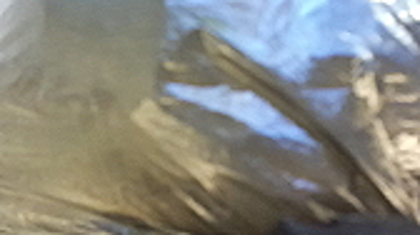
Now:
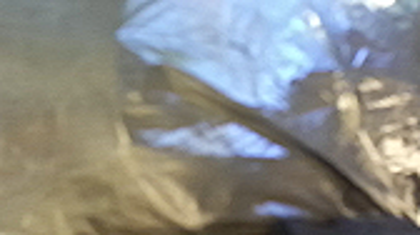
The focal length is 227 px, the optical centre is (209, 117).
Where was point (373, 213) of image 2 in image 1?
[382, 214]
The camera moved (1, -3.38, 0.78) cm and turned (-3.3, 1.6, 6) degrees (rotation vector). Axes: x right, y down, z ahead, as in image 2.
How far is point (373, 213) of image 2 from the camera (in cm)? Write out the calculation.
Match in image 1: (382, 214)
Lens distortion: small
Corrected for the turn = (382, 214) rotated by (3.3, -1.6, -6) degrees = (377, 180)
Shift in y = 180 − 213 = -33 px
Pixels from centre = 180 − 117 = 63 px
Depth = (focal length × move down − pixels from centre × move ahead) / shift = (227 × (-3.38) − 63 × 0.78) / (-33) = (-767.26 − 49.14) / (-33) = -816.4 / (-33) = 24.7 cm
